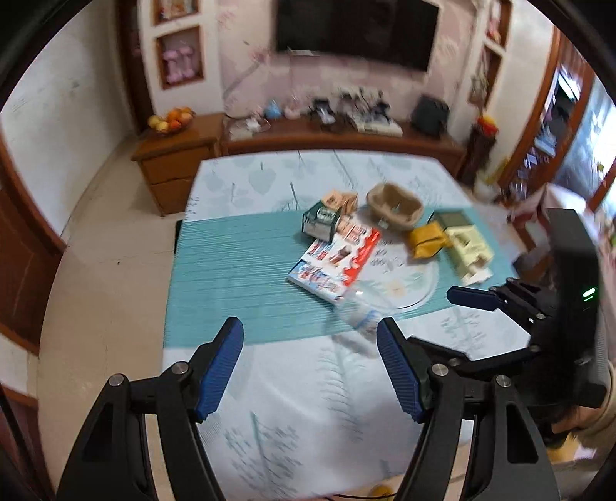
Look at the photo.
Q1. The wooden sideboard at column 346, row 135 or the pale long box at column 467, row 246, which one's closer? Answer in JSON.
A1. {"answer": "pale long box"}

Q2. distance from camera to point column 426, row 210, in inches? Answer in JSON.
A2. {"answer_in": 17.9}

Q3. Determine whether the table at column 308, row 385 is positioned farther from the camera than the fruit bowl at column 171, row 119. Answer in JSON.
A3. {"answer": false}

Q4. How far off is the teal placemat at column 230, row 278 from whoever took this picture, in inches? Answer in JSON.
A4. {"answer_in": 13.2}

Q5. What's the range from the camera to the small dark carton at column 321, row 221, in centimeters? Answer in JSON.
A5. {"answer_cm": 34.8}

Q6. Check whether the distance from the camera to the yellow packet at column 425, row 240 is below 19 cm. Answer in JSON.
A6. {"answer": false}

